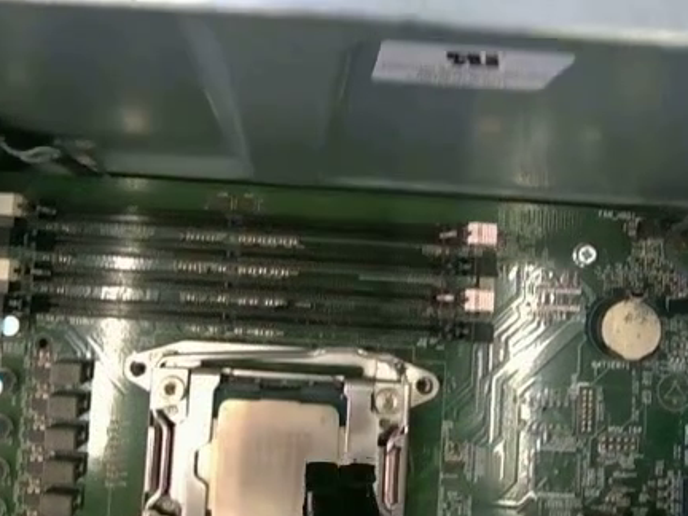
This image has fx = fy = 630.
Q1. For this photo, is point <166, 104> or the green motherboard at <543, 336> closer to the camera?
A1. point <166, 104>

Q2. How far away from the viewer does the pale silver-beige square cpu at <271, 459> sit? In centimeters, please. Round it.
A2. ~20 cm

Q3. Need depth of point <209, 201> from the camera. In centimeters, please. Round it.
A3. ~21 cm

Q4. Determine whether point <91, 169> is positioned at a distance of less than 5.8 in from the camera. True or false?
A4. false

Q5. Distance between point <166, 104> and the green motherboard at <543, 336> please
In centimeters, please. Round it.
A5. ~15 cm

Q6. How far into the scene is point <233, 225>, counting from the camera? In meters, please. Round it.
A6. ~0.21 m

